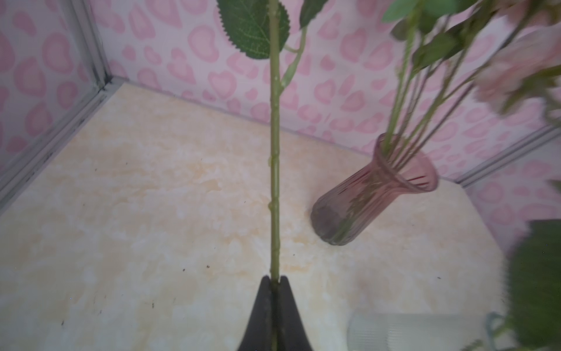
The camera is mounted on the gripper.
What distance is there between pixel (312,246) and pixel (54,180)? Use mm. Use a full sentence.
In the real scene, pixel (312,246) and pixel (54,180) are separated by 460 millimetres, point to point.
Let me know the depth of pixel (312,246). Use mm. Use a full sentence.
Relative to the camera, pixel (312,246) sits at a depth of 396 millimetres.
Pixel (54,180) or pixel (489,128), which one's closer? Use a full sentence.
Comparing pixel (489,128) and pixel (54,180), the smaller distance from the camera belongs to pixel (54,180).
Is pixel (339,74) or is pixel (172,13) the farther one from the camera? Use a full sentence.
Of pixel (339,74) and pixel (172,13), the more distant from the viewpoint is pixel (339,74).
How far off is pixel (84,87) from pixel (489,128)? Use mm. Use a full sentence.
The direct distance between pixel (489,128) and pixel (84,87) works out to 1097 millimetres.
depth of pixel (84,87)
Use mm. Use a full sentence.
Relative to the camera, pixel (84,87) sits at a depth of 472 millimetres.
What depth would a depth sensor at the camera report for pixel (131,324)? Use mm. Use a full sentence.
The distance from the camera to pixel (131,324) comes out to 255 millimetres.
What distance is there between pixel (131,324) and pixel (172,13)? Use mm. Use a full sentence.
The vector from pixel (131,324) to pixel (172,13) has a length of 518 millimetres.
